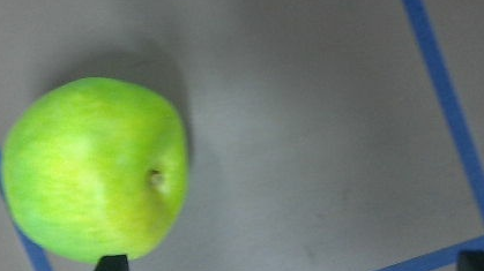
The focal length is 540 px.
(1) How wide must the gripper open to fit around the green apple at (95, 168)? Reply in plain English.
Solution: 8.1 centimetres or so.
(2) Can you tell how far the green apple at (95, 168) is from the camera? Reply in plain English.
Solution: About 22.2 centimetres from the camera.
